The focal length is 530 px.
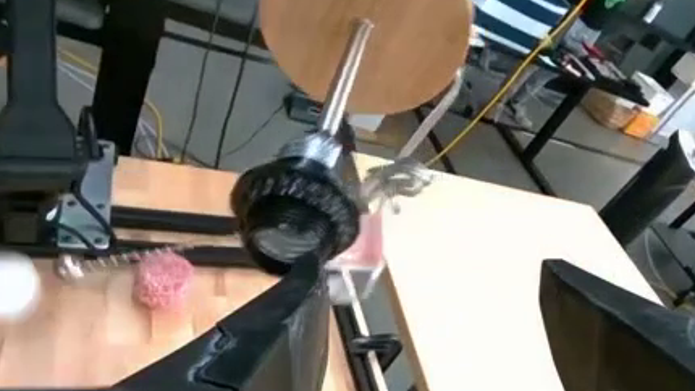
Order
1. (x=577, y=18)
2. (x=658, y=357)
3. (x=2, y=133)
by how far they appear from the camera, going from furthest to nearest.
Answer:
(x=577, y=18) > (x=2, y=133) > (x=658, y=357)

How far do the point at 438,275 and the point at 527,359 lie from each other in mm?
196

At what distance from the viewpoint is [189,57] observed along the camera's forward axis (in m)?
2.553

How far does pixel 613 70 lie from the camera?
8.891ft

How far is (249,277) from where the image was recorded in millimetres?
706

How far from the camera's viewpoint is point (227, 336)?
73 millimetres

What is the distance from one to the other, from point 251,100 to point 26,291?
79.97 inches

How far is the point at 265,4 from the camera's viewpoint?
1.085 ft

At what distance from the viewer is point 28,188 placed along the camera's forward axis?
1.749ft

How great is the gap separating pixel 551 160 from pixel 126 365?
3.561m

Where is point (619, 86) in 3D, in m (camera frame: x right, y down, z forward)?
(1.451, -0.580, 2.676)

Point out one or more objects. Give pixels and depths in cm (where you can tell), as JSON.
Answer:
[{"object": "lightbulb", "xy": [4, 286], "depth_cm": 56.6}, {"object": "black socket", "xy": [296, 209]}]

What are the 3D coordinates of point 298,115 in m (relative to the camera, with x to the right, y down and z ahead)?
(-0.230, -0.385, 2.566)

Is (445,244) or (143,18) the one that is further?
(445,244)

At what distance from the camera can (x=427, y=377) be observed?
724 millimetres

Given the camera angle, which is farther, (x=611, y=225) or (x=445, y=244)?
(x=611, y=225)

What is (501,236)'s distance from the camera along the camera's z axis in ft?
3.514

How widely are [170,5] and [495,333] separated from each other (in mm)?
709
